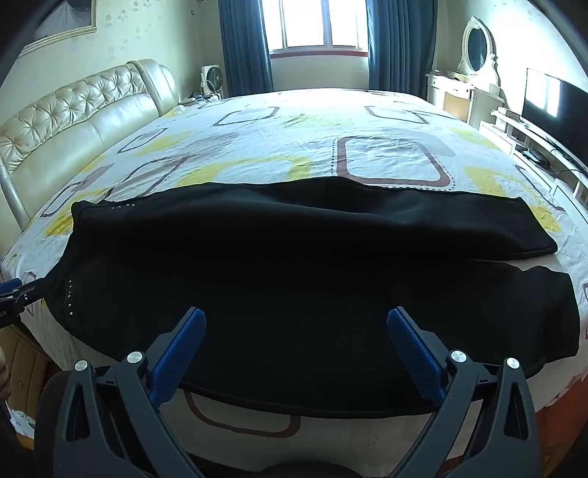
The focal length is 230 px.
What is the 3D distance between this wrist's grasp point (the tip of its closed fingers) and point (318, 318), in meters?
0.055

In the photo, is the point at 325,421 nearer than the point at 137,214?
Yes

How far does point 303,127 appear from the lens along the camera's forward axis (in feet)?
1.869

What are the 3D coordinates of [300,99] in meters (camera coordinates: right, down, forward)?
(0.018, -0.729, 0.963)

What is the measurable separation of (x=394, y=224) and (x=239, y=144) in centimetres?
44.0

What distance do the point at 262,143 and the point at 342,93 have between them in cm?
92.5

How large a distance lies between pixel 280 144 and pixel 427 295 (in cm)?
43.1

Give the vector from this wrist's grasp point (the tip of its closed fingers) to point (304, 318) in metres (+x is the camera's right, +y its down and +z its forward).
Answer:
(0.006, 0.023, 0.048)

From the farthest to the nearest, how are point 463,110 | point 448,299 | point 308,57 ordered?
1. point 308,57
2. point 463,110
3. point 448,299

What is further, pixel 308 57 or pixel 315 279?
pixel 308 57

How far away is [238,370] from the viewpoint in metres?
0.148

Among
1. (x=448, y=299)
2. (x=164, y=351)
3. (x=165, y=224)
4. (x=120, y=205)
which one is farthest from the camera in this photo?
(x=120, y=205)

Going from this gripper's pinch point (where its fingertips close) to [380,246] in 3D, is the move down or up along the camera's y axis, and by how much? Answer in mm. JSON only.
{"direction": "up", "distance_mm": 34}

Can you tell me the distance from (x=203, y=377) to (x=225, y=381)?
0.019 meters

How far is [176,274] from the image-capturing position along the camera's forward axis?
0.711 feet

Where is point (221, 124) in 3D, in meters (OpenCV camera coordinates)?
(-0.275, -0.438, 0.708)

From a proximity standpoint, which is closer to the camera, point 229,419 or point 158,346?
point 158,346

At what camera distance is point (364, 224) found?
8.35 inches

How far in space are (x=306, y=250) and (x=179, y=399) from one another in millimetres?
189

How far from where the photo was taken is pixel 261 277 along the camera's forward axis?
0.209 m

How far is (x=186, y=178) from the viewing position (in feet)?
1.300

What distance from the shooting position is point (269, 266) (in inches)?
8.54

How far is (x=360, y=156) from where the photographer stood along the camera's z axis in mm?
398

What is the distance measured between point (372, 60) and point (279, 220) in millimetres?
3122

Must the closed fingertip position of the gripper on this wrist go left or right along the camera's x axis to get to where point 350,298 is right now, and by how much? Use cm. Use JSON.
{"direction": "right", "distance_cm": 4.5}

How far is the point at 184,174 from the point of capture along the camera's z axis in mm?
415

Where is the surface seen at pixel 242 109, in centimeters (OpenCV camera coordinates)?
(-24.9, -62.2, 88.4)
